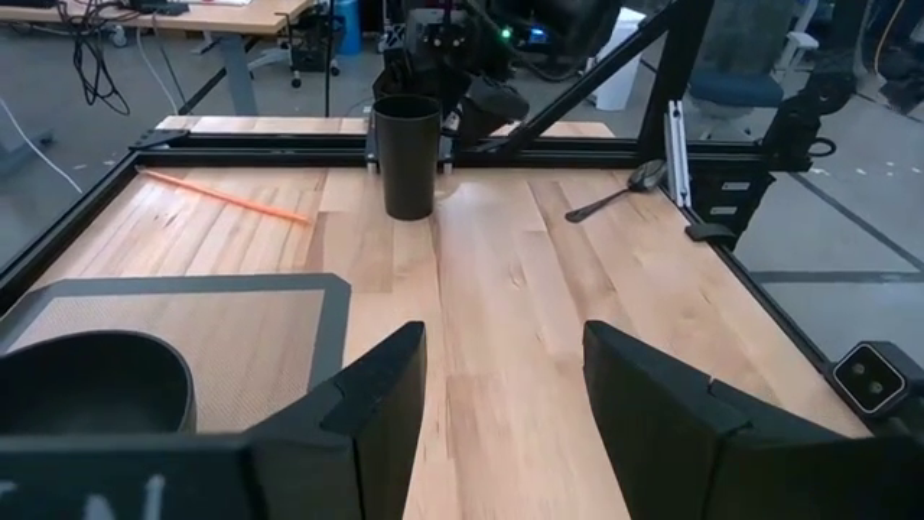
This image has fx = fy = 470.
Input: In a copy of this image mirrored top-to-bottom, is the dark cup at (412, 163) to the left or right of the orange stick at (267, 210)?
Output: right
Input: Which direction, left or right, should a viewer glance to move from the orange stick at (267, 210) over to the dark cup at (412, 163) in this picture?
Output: right
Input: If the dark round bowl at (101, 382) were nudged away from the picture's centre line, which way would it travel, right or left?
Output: left
